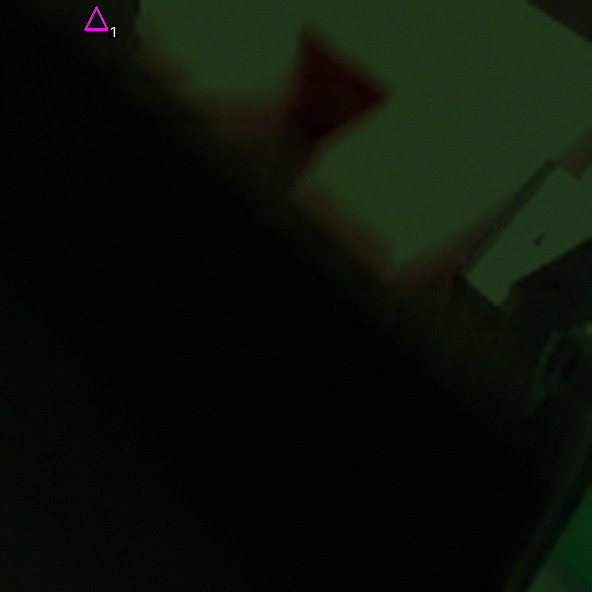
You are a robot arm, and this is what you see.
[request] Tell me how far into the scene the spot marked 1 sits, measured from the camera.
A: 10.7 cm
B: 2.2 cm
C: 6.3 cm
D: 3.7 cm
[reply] A: 10.7 cm
